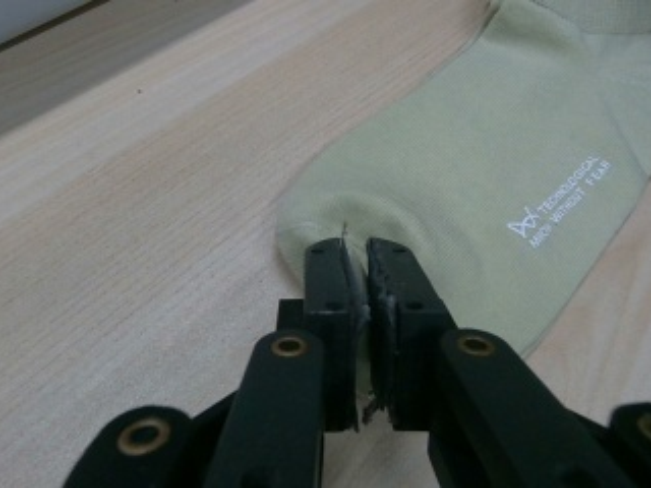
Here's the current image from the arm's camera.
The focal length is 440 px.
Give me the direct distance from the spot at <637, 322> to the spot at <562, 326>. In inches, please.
0.9 in.

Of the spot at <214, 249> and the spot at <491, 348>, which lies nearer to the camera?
The spot at <491, 348>.

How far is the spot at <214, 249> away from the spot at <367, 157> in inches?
2.2 in.

